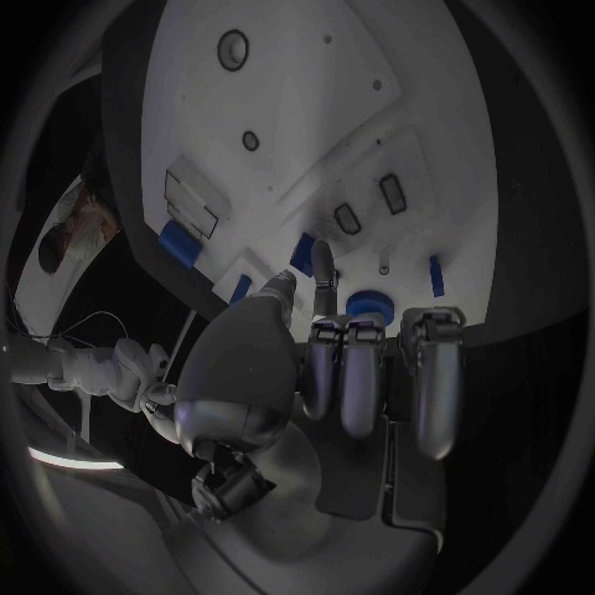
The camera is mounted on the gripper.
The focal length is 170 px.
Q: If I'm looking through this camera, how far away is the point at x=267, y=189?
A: That's 12.3 centimetres.
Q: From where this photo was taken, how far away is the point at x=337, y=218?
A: Roughly 12.4 centimetres from the viewpoint.
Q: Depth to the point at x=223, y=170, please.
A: Maybe 12.7 centimetres.
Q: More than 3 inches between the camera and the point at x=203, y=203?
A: yes
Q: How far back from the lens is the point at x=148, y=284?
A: Depth: 95.1 centimetres.
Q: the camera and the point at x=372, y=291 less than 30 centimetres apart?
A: yes
